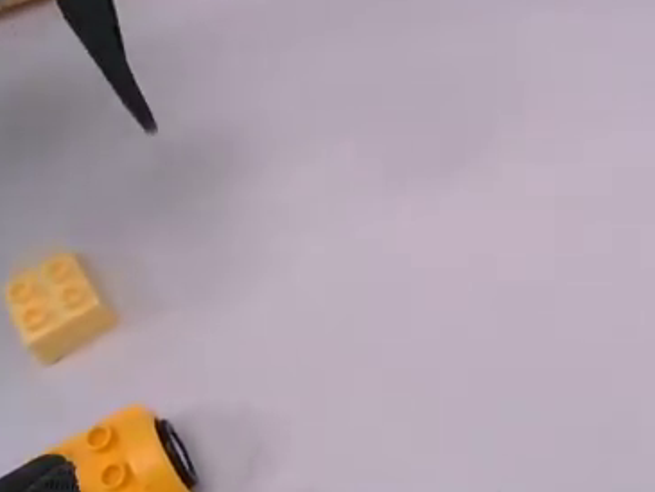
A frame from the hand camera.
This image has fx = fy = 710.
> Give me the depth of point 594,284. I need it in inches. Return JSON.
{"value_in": 11.4}
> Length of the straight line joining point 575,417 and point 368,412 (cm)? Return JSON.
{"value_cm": 7.9}
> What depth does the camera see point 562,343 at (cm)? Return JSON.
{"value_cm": 27.6}
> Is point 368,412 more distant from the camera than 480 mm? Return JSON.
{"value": false}
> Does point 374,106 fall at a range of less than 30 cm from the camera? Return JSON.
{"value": false}
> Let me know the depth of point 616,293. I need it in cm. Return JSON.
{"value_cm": 28.5}
